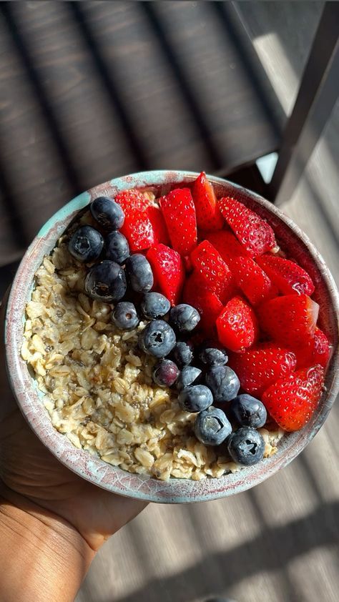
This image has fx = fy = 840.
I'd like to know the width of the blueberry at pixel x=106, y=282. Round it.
roughly 2 centimetres

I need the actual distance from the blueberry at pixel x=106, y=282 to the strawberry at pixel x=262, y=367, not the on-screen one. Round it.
roughly 8 centimetres

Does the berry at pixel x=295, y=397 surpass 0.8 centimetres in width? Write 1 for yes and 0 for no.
1

